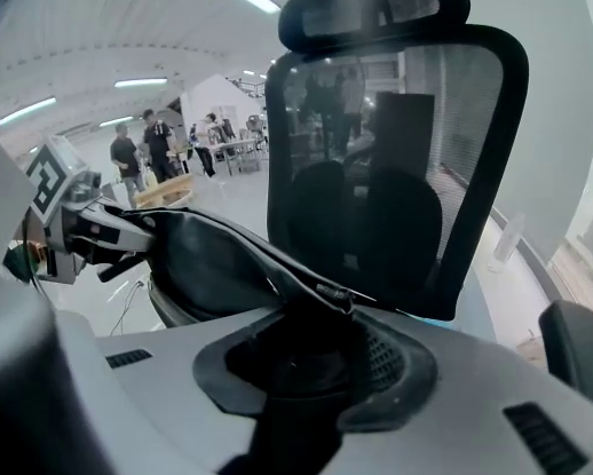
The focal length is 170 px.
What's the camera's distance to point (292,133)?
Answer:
0.340 metres
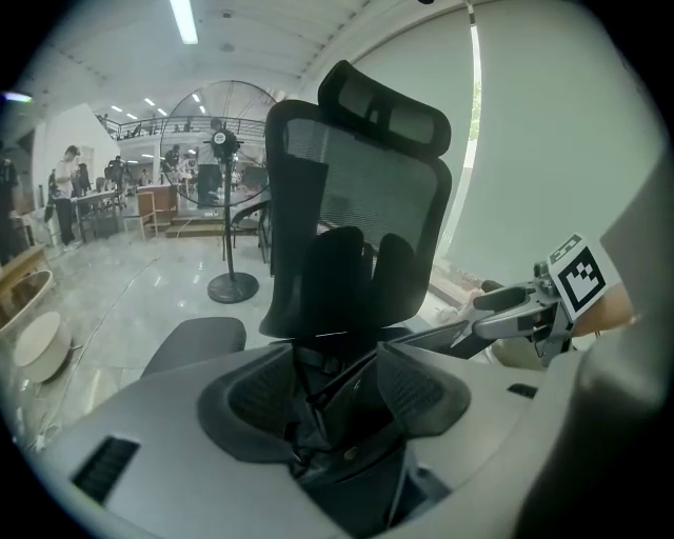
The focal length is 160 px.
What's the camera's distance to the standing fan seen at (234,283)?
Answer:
1.218 metres
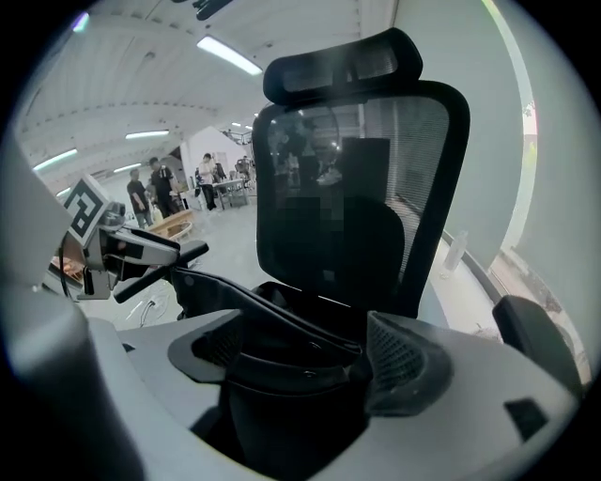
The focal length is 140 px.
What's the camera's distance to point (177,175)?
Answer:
4.242 metres
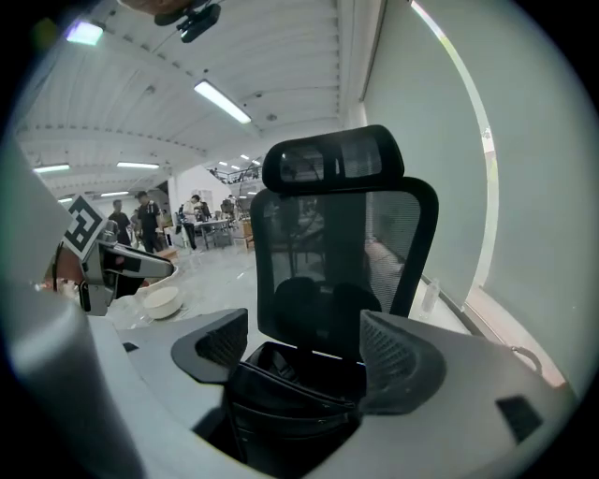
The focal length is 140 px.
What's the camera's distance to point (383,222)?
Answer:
0.318 metres
